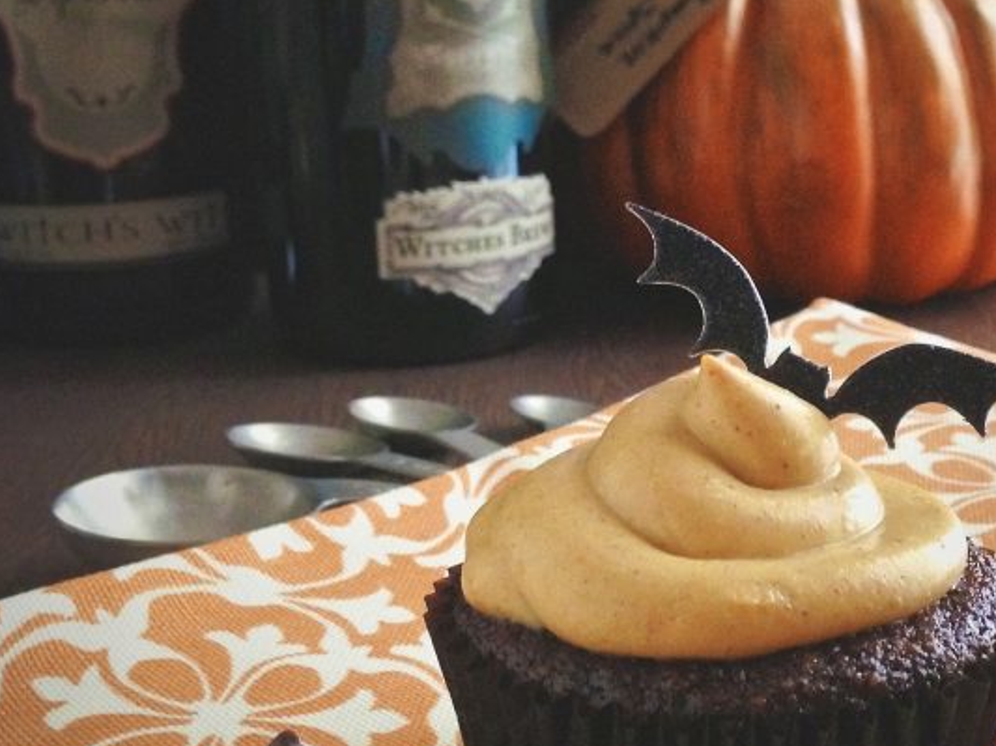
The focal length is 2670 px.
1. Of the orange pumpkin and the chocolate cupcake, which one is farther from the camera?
The orange pumpkin.
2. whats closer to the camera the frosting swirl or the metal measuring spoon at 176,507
The frosting swirl.
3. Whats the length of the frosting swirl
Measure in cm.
5.9 centimeters.
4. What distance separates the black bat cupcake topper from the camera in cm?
34.9 centimeters.
